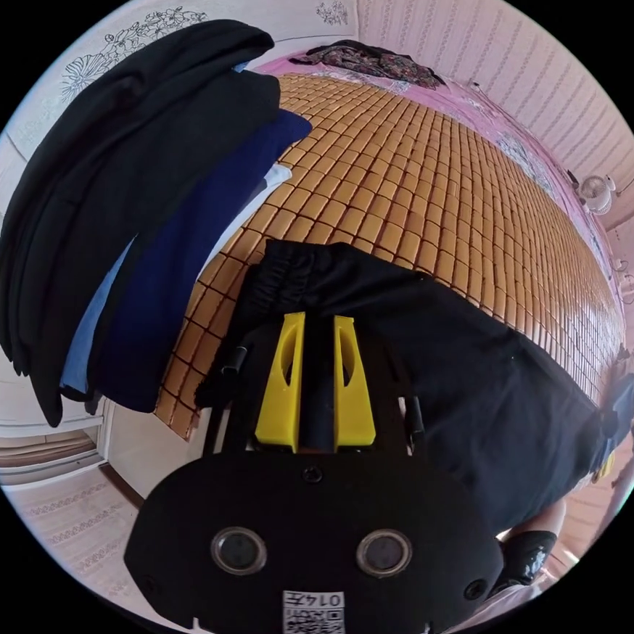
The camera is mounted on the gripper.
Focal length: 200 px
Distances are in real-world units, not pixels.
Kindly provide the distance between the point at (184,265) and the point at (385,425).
18.4 cm
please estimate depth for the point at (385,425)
6.4 cm
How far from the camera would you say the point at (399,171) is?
24.7 cm
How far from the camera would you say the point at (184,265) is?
15.3 cm
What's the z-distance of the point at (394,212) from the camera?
22.7 cm
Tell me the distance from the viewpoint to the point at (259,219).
22.3 cm
